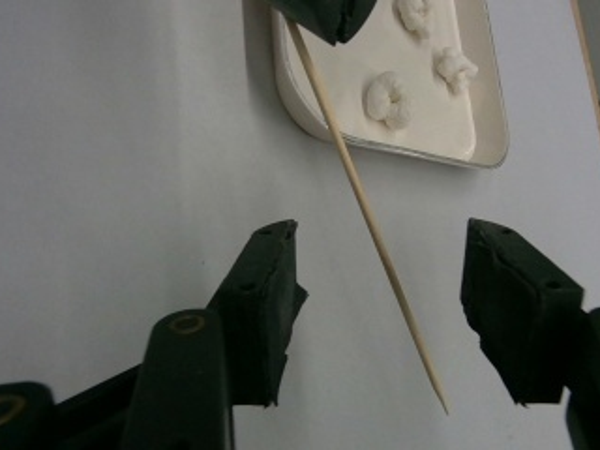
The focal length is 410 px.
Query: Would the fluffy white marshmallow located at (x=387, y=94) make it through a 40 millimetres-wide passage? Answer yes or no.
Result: Yes
